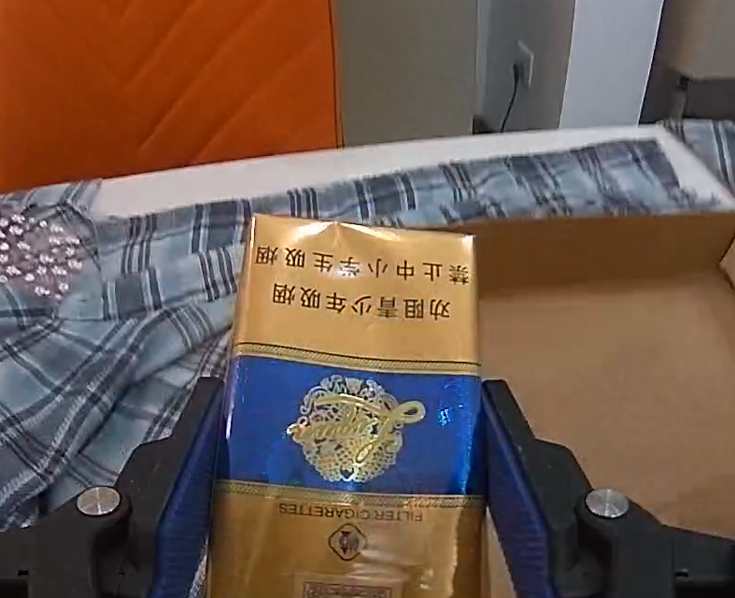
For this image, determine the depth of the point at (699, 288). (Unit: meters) about 0.274 m
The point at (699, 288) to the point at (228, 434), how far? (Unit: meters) about 0.269 m
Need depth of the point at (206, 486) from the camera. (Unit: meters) about 0.095 m
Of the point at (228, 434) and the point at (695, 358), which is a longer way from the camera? the point at (695, 358)
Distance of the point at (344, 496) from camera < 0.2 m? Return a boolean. true
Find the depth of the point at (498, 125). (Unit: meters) about 1.558 m
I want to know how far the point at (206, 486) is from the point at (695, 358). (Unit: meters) about 0.240 m
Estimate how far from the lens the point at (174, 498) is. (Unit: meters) about 0.080 m
